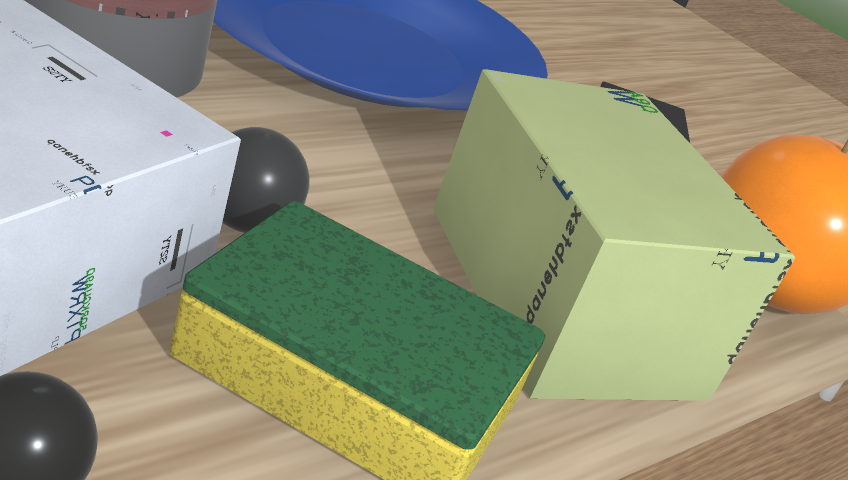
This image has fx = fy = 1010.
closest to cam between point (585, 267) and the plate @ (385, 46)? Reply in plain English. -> The closer one is point (585, 267).
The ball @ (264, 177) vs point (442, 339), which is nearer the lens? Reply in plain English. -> Point (442, 339), by the look of it.
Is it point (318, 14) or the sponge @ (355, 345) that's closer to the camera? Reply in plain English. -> The sponge @ (355, 345).
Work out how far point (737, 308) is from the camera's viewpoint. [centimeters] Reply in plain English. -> Close to 35.4 cm.
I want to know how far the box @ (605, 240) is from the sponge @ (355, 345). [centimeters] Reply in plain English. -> Estimated: 8.5 cm.
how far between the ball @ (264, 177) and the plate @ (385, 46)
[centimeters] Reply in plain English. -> Just about 22.5 cm.
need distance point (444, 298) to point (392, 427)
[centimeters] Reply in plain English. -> Looks like 5.5 cm.
